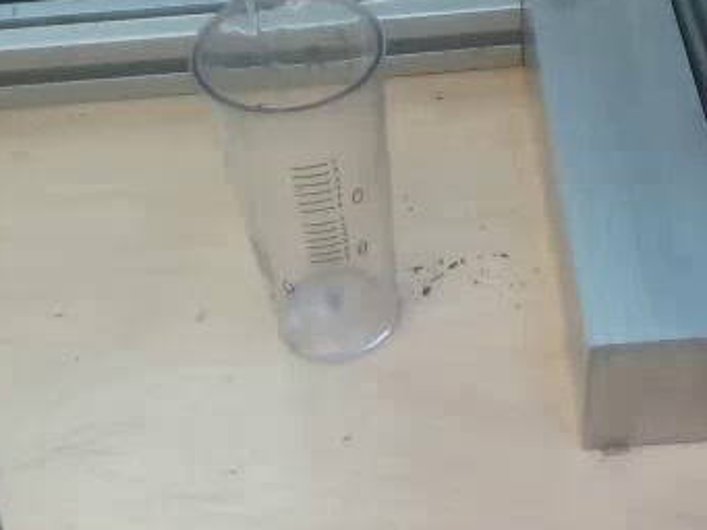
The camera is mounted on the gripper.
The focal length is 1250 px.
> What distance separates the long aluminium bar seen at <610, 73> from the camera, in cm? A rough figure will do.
42
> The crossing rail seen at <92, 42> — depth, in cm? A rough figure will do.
50
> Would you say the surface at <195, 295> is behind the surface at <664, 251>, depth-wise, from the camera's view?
yes
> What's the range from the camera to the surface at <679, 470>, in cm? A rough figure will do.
37
